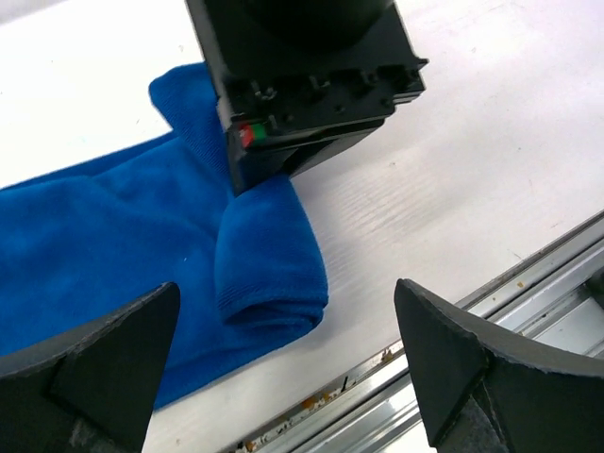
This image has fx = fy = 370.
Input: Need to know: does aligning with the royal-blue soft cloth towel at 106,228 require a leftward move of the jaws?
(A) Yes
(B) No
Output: (A)
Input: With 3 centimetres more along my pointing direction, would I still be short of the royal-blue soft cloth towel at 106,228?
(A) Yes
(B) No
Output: (A)
